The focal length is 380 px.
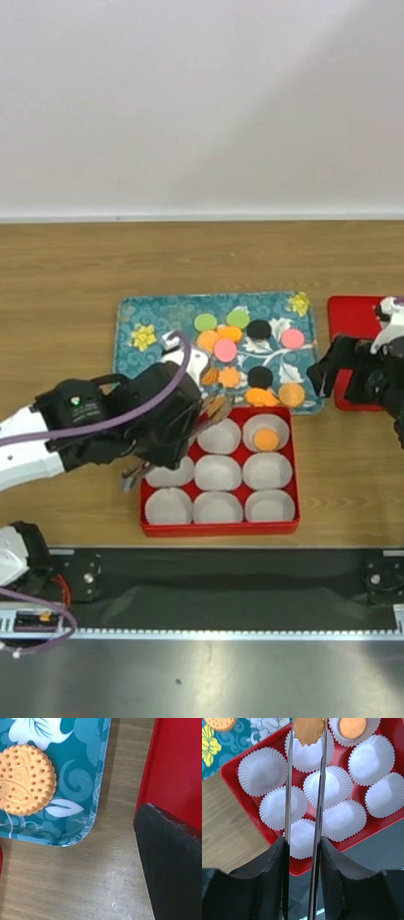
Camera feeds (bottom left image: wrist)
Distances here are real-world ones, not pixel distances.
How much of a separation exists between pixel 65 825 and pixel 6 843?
1.88 inches

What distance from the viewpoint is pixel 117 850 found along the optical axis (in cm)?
25.2

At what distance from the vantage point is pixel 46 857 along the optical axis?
0.860ft

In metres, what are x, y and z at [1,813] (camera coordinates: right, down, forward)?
(-0.071, -0.003, 0.265)

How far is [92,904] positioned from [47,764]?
97 millimetres

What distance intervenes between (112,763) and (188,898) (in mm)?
150

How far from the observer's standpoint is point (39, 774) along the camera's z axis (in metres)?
0.246

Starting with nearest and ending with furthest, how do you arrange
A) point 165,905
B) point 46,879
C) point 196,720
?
1. point 165,905
2. point 196,720
3. point 46,879

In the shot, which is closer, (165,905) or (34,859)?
(165,905)

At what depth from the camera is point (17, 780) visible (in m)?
0.250

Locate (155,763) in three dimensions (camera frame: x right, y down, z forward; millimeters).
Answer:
(32, -34, 245)

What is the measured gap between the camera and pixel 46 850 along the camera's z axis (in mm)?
262

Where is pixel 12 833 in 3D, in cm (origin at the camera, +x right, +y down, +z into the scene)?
(-5.9, 1.0, 25.0)

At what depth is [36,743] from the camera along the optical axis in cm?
25.9

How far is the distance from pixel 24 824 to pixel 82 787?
0.047 metres

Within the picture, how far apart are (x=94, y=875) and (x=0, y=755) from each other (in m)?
0.102

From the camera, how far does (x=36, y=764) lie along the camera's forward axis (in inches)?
9.73

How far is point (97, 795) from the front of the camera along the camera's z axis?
238 millimetres

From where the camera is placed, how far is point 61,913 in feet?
0.852

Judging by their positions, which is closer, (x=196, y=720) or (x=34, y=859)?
(x=196, y=720)

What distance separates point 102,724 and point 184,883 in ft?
0.485

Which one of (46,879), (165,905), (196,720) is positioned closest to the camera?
(165,905)
